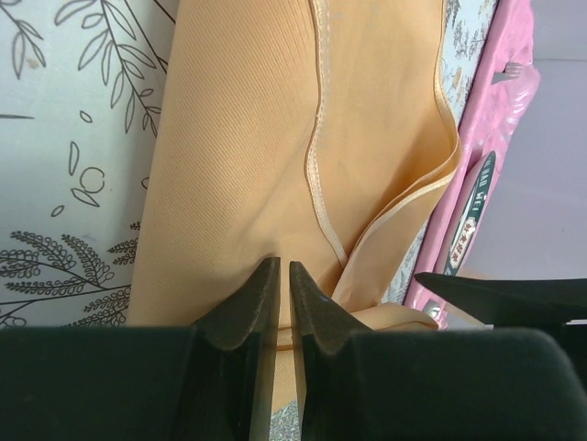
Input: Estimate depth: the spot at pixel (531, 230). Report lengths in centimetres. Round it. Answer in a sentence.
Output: From the viewpoint of this photo, the spot at pixel (531, 230) is 69 cm away.
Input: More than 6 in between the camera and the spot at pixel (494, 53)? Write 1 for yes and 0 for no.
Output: 1
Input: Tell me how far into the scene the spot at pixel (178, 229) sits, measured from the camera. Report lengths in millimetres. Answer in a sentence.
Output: The range from the camera to the spot at pixel (178, 229) is 102 mm.
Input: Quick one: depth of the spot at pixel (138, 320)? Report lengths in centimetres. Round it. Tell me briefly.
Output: The depth of the spot at pixel (138, 320) is 10 cm.
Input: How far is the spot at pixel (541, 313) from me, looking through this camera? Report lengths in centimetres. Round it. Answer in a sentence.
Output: The spot at pixel (541, 313) is at a depth of 22 cm.
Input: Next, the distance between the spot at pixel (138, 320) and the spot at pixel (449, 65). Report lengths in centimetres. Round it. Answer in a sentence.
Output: Measured point to point, the spot at pixel (138, 320) and the spot at pixel (449, 65) are 28 cm apart.
